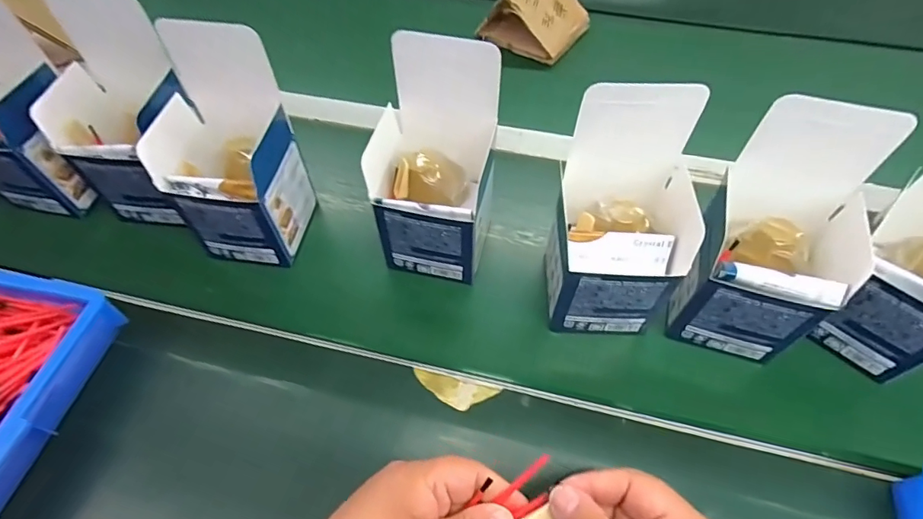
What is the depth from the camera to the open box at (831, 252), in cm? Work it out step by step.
Opposite edges: (845, 102), (744, 358)
Physical size parallel to the image plane ~ 19.4 cm
Size in pixels = sqrt((845 - 744)**2 + (358 - 102)**2) = 275 px
Focal length ~ 490 px
Distance = focal length * physical size / size in pixels = 490 * 19.4 / 275 = 34.6 cm
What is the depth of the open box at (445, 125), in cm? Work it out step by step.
Opposite edges: (437, 34), (413, 273)
Physical size parallel to the image plane ~ 19.1 cm
Size in pixels = sqrt((437 - 413)**2 + (273 - 34)**2) = 240 px
Distance = focal length * physical size / size in pixels = 490 * 19.1 / 240 = 39.0 cm
